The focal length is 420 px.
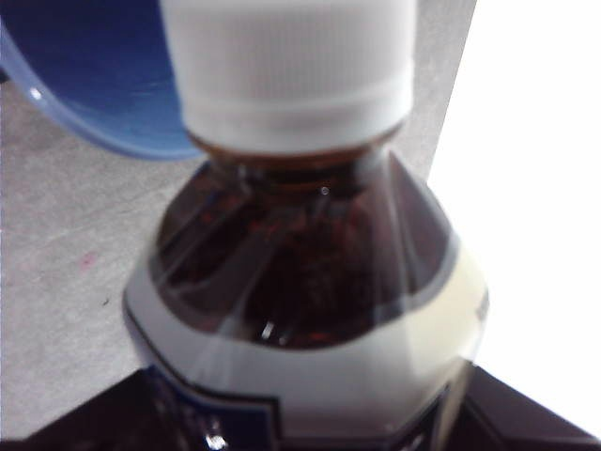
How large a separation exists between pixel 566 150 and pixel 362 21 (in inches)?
21.48

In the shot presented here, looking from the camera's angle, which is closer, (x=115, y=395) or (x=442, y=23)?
(x=115, y=395)

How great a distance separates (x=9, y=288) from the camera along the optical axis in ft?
0.704

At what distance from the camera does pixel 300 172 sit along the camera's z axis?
89 millimetres

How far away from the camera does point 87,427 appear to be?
0.069 meters

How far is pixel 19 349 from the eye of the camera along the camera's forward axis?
0.237 metres

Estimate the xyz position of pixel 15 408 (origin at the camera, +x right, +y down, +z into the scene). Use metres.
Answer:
(-0.177, 0.111, 0.254)

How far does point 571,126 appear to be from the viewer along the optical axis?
0.534 metres

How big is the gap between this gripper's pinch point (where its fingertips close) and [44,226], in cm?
16.3

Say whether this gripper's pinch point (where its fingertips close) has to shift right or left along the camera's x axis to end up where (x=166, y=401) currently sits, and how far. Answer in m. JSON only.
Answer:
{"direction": "left", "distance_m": 0.027}

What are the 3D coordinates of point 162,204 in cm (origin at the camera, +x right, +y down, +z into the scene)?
(-9.3, -1.2, 27.1)

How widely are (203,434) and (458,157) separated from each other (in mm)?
661

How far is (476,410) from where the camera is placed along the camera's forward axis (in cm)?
7.4

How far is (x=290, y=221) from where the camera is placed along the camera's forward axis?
3.33 inches

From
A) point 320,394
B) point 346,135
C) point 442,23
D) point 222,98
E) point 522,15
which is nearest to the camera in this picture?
point 320,394

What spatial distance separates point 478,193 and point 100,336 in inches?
22.94

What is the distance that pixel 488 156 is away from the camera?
633 millimetres

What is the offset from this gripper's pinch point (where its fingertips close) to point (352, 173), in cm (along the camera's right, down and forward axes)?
(1.6, -4.9, 4.0)

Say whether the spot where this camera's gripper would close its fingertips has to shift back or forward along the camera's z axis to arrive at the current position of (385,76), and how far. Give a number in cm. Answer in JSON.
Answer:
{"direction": "forward", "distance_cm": 4.3}

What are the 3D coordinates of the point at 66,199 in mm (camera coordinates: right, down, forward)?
(-122, -12, 215)

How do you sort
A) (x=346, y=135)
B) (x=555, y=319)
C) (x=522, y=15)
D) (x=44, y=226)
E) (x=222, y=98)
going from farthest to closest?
(x=555, y=319) > (x=522, y=15) > (x=44, y=226) > (x=346, y=135) > (x=222, y=98)

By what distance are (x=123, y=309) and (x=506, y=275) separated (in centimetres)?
62.9

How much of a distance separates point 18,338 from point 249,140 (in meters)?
0.227

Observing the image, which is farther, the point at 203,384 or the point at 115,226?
the point at 115,226

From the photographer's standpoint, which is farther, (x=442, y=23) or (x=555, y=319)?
(x=555, y=319)

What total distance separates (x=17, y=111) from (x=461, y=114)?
1.910ft

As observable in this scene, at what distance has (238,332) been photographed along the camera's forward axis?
67mm
